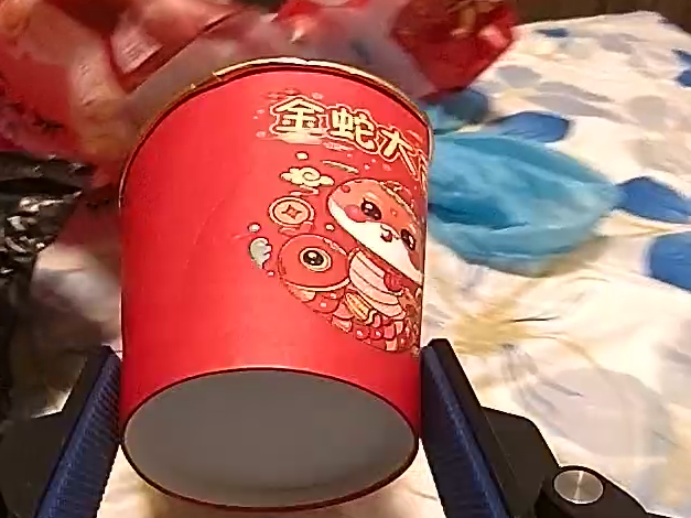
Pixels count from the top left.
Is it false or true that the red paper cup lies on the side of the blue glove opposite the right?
true
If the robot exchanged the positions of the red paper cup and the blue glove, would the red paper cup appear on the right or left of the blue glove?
right
